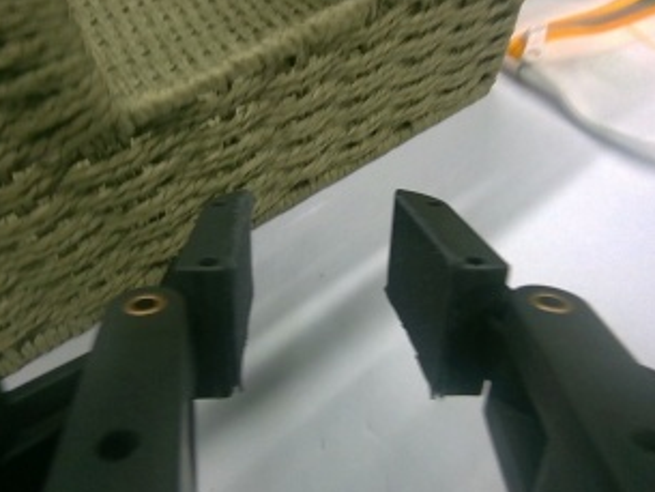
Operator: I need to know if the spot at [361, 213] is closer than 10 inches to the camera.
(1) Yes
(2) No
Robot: 1
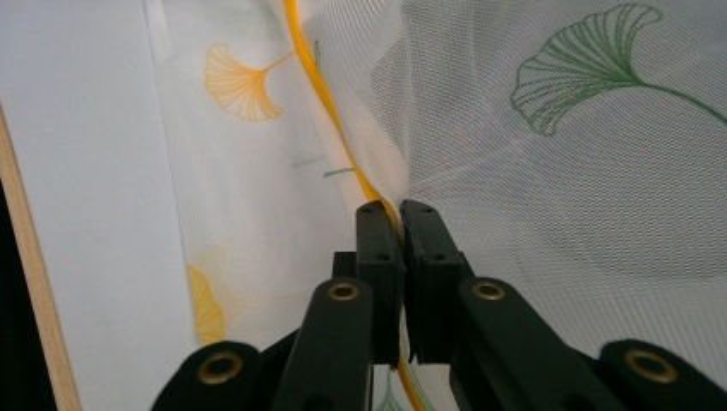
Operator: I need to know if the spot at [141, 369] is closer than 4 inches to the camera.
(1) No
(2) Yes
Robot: 1
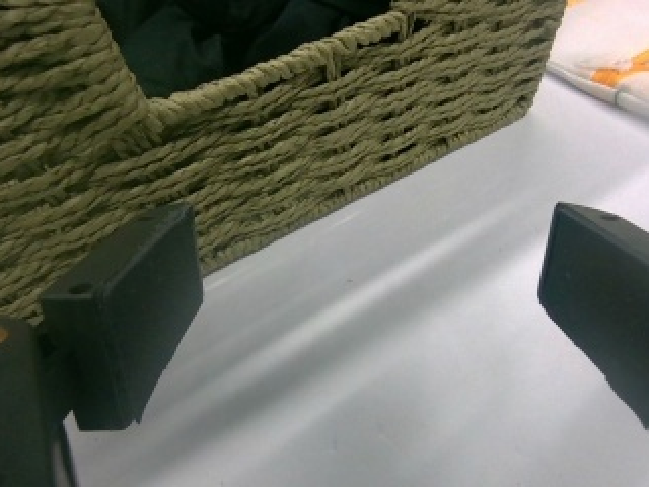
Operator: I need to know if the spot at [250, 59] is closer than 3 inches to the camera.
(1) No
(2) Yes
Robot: 1
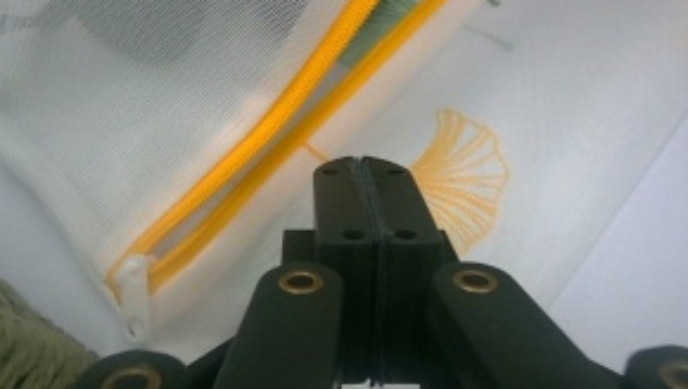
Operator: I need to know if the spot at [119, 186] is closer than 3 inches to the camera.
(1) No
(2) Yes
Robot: 1
